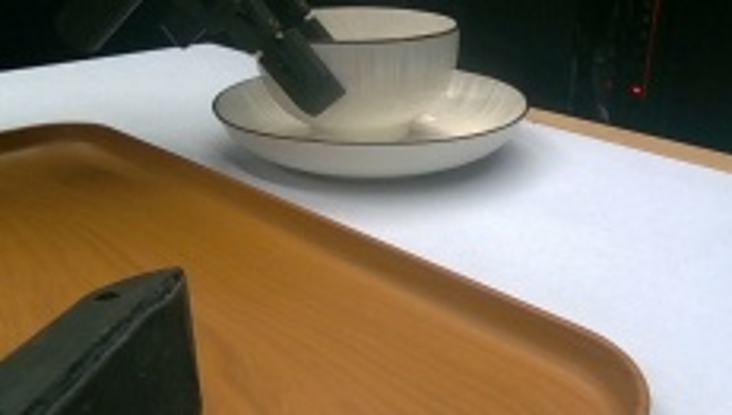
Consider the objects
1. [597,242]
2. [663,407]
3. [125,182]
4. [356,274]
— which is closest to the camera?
[663,407]

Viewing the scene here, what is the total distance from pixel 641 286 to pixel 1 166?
0.327 meters

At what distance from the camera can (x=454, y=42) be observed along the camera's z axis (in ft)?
1.211

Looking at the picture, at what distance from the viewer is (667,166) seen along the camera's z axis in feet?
1.271

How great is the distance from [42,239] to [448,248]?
0.559 ft

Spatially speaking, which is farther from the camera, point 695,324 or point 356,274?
point 356,274

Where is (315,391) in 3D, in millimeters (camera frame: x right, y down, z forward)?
(-15, 55, 205)

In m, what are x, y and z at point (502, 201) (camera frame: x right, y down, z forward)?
(0.069, -0.003, 0.341)

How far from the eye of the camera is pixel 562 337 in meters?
0.212

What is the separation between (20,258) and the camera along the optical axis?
0.289 m

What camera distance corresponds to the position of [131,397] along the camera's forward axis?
7.4 cm

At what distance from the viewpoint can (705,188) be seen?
35.7 cm

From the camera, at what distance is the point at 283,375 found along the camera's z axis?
21.2 cm

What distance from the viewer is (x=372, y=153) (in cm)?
33.4

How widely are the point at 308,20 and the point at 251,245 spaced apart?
0.136 m

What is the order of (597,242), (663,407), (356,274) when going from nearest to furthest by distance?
(663,407) → (356,274) → (597,242)

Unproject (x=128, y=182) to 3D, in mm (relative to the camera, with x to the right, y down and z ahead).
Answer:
(-118, -12, 365)

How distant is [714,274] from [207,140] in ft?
0.974

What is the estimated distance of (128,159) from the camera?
0.390 m

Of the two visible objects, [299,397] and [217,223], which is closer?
[299,397]

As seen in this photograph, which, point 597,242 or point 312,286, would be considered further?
point 597,242

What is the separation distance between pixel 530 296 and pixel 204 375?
121mm

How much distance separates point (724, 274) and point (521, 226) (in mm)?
90
